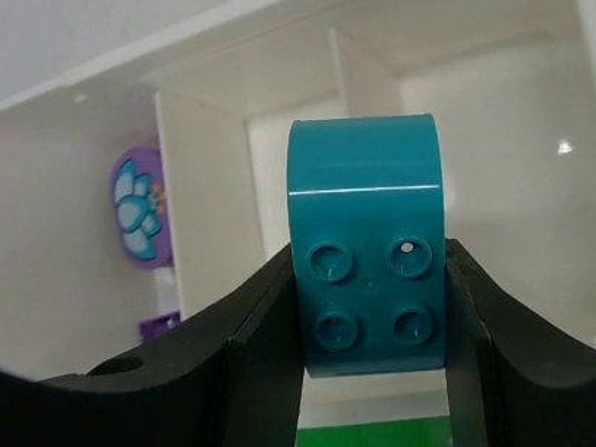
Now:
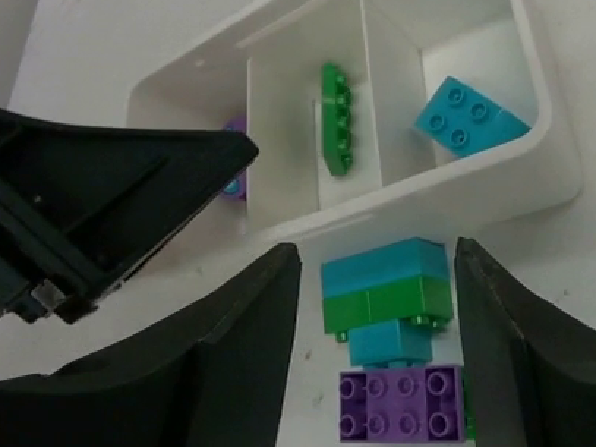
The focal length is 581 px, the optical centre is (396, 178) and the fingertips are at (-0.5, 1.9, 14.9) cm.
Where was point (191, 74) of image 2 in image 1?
[68, 107]
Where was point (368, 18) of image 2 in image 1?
[342, 57]
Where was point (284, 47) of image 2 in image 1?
[213, 78]
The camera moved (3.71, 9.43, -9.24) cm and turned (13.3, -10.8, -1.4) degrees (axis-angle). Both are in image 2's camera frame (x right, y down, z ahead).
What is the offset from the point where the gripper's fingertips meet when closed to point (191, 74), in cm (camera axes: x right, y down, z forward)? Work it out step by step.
Same point in image 1: (68, 107)
Lens distortion: small
With the camera's turn undone = (68, 107) rotated by (-13.3, 10.8, 1.4) degrees = (201, 237)
Disparity in y = 237 - 74 = 163 px
Pixels from centre = 237 - 178 = 59 px
Depth = (focal length * move down - pixels from centre * move ahead) / disparity = (581 * 9.43 - 59 * (-9.24)) / 163 = (5478.83 - (-545.16)) / 163 = 6023.99 / 163 = 37.0 cm
Right of the camera = (x - centre x) * depth / focal length = (191 - 396) * 37.0 / 581 = -13.1 cm
Down from the camera = (y - centre y) * depth / focal length = (74 - 178) * 37.0 / 581 = -6.6 cm
From the fingertips = (right, down, depth) - fingertips = (-13.1, -6.6, 37.0) - (-0.5, 1.9, 14.9) = (-12.6, -8.5, 22.1) cm
Between the fingers? no
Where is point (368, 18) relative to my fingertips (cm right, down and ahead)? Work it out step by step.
Same point in image 1: (342, 57)
Lens distortion: small
With the camera's turn undone = (342, 57) rotated by (-13.3, 10.8, 1.4) degrees = (454, 194)
Disparity in y = 194 - 18 = 176 px
Pixels from centre = 194 - 178 = 16 px
Depth = (focal length * move down - pixels from centre * move ahead) / disparity = (581 * 9.43 - 16 * (-9.24)) / 176 = (5478.83 - (-147.84)) / 176 = 5626.67 / 176 = 32.0 cm
Right of the camera = (x - centre x) * depth / focal length = (368 - 396) * 32.0 / 581 = -1.5 cm
Down from the camera = (y - centre y) * depth / focal length = (18 - 178) * 32.0 / 581 = -8.8 cm
From the fingertips = (right, down, depth) - fingertips = (-1.5, -8.8, 32.0) - (-0.5, 1.9, 14.9) = (-1.0, -10.7, 17.1) cm
Between the fingers? no
